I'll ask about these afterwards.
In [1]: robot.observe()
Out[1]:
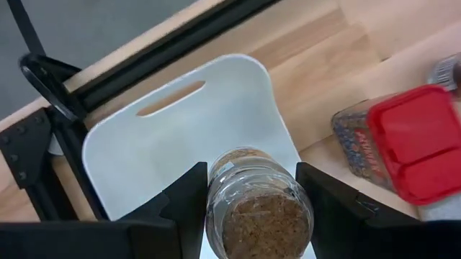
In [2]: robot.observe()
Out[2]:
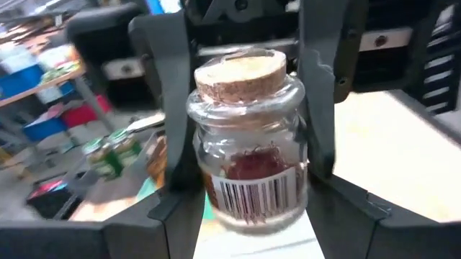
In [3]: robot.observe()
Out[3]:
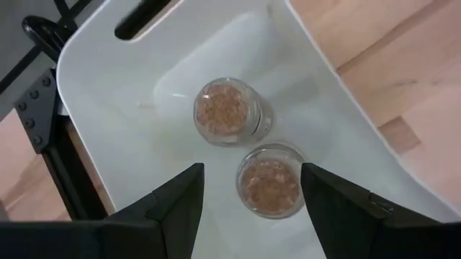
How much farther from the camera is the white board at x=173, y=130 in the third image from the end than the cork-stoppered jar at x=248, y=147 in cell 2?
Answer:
6.5 in
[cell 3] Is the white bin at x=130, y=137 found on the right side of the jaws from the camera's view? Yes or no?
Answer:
No
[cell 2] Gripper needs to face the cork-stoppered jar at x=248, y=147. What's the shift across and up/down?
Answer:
Left by 0.2 in, then up by 1.1 in
